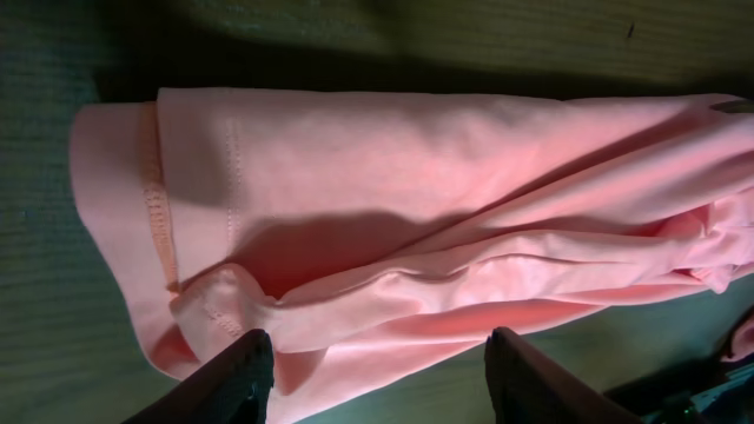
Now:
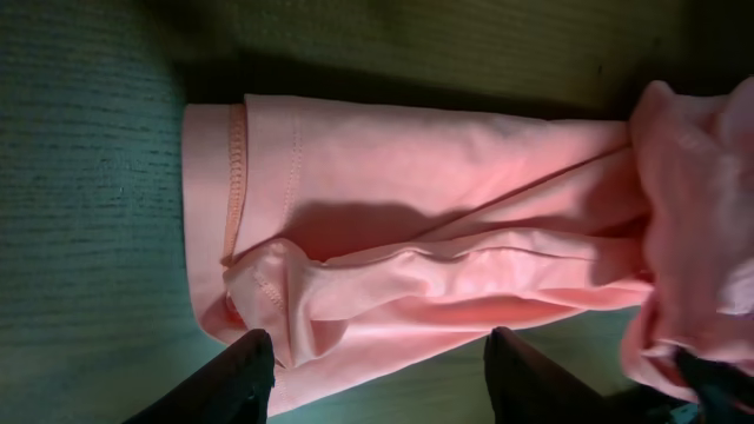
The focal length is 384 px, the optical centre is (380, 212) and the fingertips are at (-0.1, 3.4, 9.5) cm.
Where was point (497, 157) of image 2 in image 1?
[501, 149]
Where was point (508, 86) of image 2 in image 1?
[513, 59]
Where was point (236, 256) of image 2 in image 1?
[182, 282]
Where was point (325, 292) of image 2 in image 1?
[288, 328]
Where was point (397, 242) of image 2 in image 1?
[380, 258]
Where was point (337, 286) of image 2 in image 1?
[305, 318]
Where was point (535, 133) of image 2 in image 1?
[548, 118]
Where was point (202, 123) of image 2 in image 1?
[97, 131]
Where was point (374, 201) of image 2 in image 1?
[346, 212]
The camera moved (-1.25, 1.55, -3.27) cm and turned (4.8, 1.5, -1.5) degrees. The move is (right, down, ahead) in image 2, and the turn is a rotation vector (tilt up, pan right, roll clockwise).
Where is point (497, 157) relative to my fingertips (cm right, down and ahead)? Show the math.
Match in image 1: (501, 149)
Lens distortion: small
With the camera's turn undone = (501, 149) rotated by (-4.8, -1.5, 1.5) degrees = (490, 185)
Parallax in y = 185 − 157 = 28 px
Pixels from centre = 185 − 212 = -27 px
Depth = (focal length × move down − pixels from centre × move ahead) / parallax = (384 × 1.55 − (-27) × (-3.27)) / 28 = (595.2 − 88.29) / 28 = 506.91 / 28 = 18.1 cm
Right of the camera = (x − centre x) × depth / focal length = (497 − 380) × 18.1 / 384 = 5.5 cm
Down from the camera = (y − centre y) × depth / focal length = (157 − 212) × 18.1 / 384 = -2.6 cm
From the fingertips = (right, down, depth) − fingertips = (5.5, -2.6, 18.1) − (-0.1, 3.4, 9.5) = (5.6, -6.0, 8.6) cm
Between the fingers? no
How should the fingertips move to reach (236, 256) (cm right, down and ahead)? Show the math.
Match in image 1: (182, 282)
Lens distortion: small
With the camera's turn undone = (182, 282) rotated by (-4.8, -1.5, 1.5) degrees = (163, 312)
Parallax in x = 163 − 236 = -73 px
Pixels from centre = 163 − 380 = -217 px
Depth = (focal length × move right − pixels from centre × move ahead) / parallax = (384 × (-1.25) − (-217) × (-3.27)) / (-73) = (-480 − 709.59) / (-73) = -1189.59 / (-73) = 16.3 cm
Right of the camera = (x − centre x) × depth / focal length = (236 − 380) × 16.3 / 384 = -6.1 cm
Down from the camera = (y − centre y) × depth / focal length = (256 − 212) × 16.3 / 384 = 1.9 cm
From the fingertips = (right, down, depth) − fingertips = (-6.1, 1.9, 16.3) − (-0.1, 3.4, 9.5) = (-6.0, -1.5, 6.8) cm
Between the fingers? no
